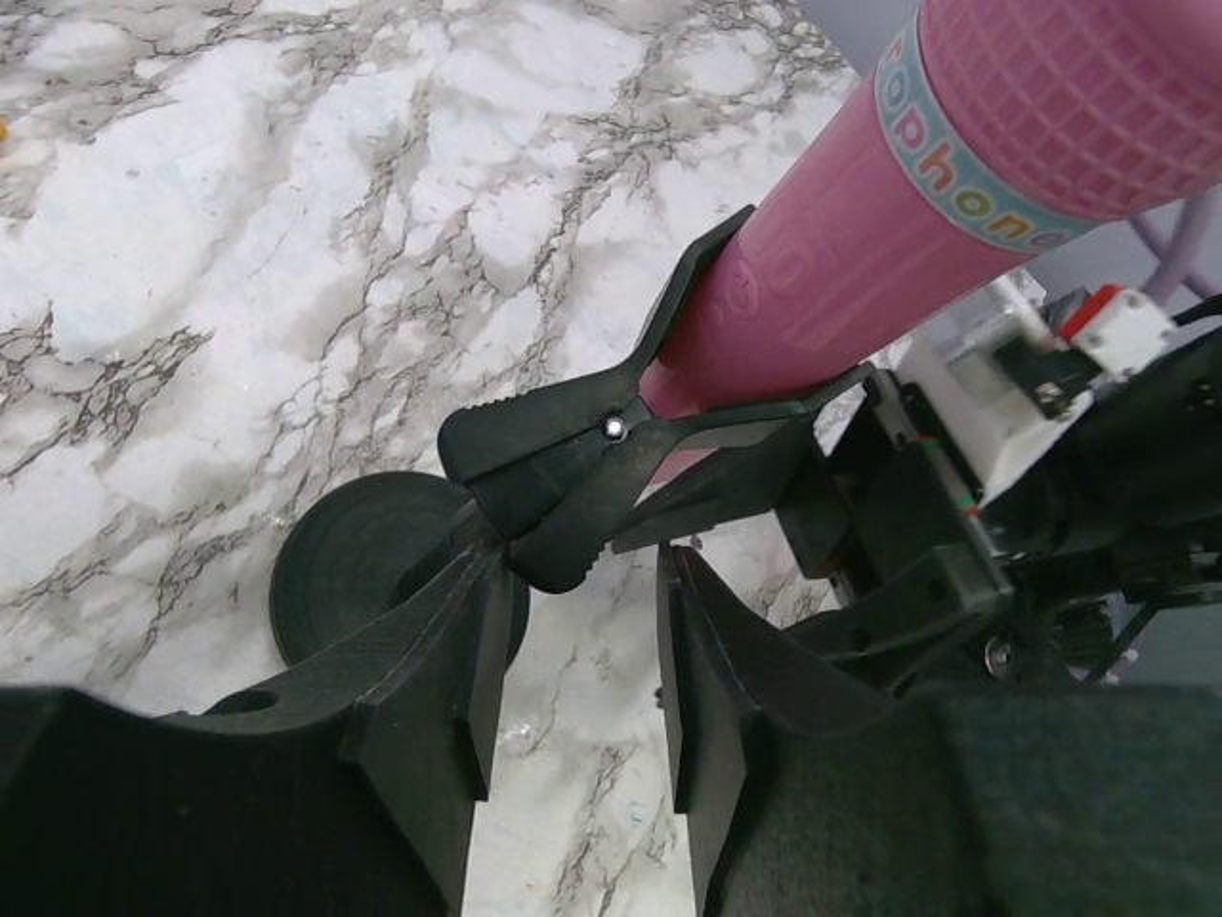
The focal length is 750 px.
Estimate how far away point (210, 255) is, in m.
0.335
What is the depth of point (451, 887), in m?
0.098
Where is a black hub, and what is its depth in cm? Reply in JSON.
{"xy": [346, 558], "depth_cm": 31.3}
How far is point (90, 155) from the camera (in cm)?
32.3
